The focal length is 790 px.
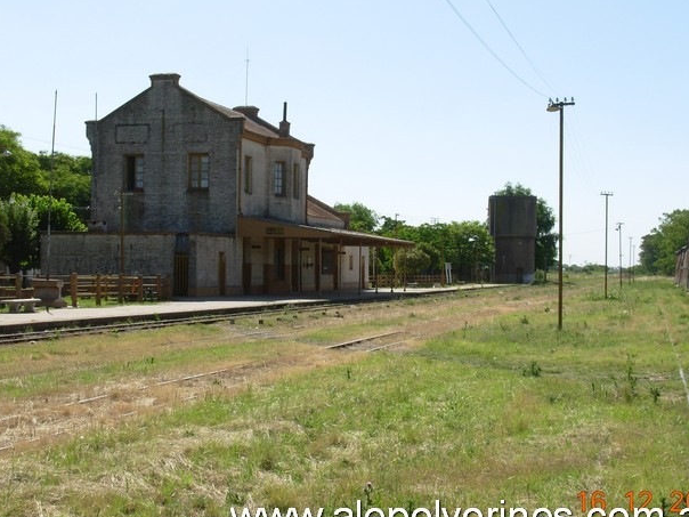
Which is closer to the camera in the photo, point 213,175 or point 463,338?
point 463,338

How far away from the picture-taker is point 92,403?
10.0m

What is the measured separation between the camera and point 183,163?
1601 inches

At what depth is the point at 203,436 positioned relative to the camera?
26.0 ft

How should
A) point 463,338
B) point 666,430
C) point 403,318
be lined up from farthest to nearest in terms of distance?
1. point 403,318
2. point 463,338
3. point 666,430

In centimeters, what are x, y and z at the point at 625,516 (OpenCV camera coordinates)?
(197, 181, 553)

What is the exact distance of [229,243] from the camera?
38.7 meters

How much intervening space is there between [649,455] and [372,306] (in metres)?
28.0

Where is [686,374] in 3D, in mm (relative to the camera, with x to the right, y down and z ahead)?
(5720, 1948, 13208)

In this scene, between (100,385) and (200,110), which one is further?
(200,110)

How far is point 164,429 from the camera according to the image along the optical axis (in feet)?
26.7

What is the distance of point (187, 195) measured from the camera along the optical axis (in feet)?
133

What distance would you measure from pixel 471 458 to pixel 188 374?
6561 millimetres

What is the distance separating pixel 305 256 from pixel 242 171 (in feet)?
25.5

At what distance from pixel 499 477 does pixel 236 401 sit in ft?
14.2

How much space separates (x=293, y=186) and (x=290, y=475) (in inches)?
1523

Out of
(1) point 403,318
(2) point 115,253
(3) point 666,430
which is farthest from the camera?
(2) point 115,253

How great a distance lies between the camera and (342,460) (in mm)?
7163

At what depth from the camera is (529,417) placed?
30.0ft

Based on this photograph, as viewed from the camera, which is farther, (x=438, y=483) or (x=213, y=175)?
(x=213, y=175)

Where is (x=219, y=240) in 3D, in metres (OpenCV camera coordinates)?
(-5.97, -0.87, 37.77)

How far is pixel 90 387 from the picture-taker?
11.3 m

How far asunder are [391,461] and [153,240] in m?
30.7
